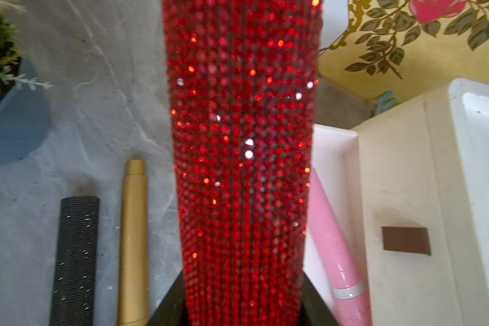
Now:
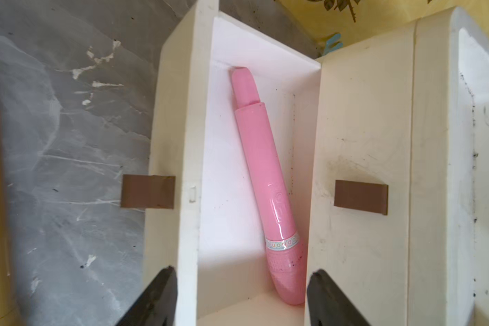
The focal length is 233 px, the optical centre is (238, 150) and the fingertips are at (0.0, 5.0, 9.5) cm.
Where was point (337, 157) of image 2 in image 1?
[381, 207]
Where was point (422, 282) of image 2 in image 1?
[471, 314]
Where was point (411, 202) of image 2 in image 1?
[448, 241]
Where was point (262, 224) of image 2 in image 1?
[327, 274]
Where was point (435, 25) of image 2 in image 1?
[437, 96]
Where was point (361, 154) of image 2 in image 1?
[400, 203]
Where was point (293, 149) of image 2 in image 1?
[350, 204]
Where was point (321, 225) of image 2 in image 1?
[377, 270]
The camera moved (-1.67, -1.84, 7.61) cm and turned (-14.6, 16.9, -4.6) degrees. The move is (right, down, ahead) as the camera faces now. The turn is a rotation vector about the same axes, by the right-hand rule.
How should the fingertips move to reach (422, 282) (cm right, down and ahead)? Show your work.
Same point in image 1: (471, 314)
Lens distortion: small
Without the rotation = (471, 314) rotated by (14.6, -16.9, 4.6) degrees = (338, 227)
Parallax in x = 338 − 422 = -84 px
Pixels from centre = 338 − 238 = 100 px
Depth = (focal length × move right − pixels from centre × move ahead) / parallax = (233 × (-1.67) − 100 × 7.61) / (-84) = (-389.11 − 761) / (-84) = -1150.11 / (-84) = 13.7 cm
Right of the camera ≈ 10.8 cm
Down from the camera ≈ 7.3 cm
Offset = (right, down, depth) − fingertips = (10.8, 7.3, 13.7) − (0.0, 5.0, 9.5) = (10.8, 2.3, 4.2) cm
Between the fingers? no
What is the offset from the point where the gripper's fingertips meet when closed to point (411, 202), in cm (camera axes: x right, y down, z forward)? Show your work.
Same point in image 1: (448, 241)
Lens distortion: small
Without the rotation = (448, 241) rotated by (14.6, -16.9, 4.6) degrees = (335, 178)
Parallax in x = 335 − 411 = -76 px
Pixels from centre = 335 − 238 = 97 px
Depth = (focal length × move right − pixels from centre × move ahead) / parallax = (233 × (-1.67) − 97 × 7.61) / (-76) = (-389.11 − 738.17) / (-76) = -1127.28 / (-76) = 14.8 cm
Right of the camera ≈ 10.9 cm
Down from the camera ≈ 3.1 cm
Offset = (right, down, depth) − fingertips = (10.9, 3.1, 14.8) − (0.0, 5.0, 9.5) = (10.9, -1.9, 5.3) cm
Between the fingers? no
